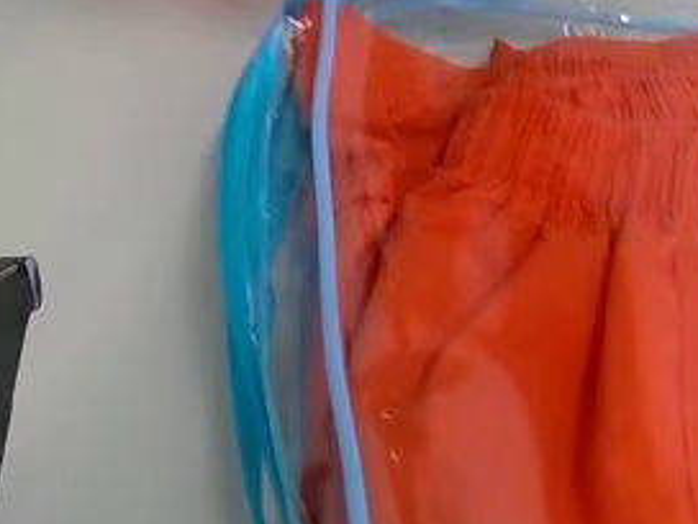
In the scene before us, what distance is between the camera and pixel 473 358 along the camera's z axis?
21.7cm

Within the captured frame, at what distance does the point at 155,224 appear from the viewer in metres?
0.261

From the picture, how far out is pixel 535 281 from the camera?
0.231 meters

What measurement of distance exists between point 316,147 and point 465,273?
0.155 ft

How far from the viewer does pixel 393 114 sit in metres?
0.263

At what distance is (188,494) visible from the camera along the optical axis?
0.217m

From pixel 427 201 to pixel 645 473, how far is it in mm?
80

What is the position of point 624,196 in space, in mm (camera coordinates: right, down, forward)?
(68, -16, 250)

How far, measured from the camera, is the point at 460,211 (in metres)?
0.241

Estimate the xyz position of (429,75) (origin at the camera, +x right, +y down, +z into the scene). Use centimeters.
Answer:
(2.2, -5.1, 27.5)

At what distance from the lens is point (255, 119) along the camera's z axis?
247 mm

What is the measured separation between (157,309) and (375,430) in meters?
0.069

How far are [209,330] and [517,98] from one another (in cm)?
10.1

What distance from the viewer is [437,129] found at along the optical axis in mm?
267
